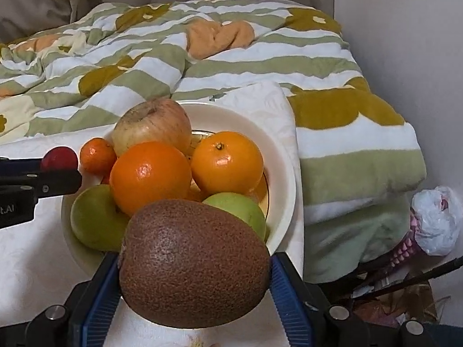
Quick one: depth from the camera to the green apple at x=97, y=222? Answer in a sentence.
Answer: The z-distance from the camera to the green apple at x=97, y=222 is 8in.
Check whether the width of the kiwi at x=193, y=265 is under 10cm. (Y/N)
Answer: Y.
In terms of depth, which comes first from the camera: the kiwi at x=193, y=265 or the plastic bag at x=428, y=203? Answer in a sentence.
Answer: Looking at the kiwi at x=193, y=265 and the plastic bag at x=428, y=203, the camera sits closer to the kiwi.
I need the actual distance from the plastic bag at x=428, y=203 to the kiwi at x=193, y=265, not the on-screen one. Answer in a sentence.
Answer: The actual distance between the plastic bag at x=428, y=203 and the kiwi at x=193, y=265 is close to 25in.
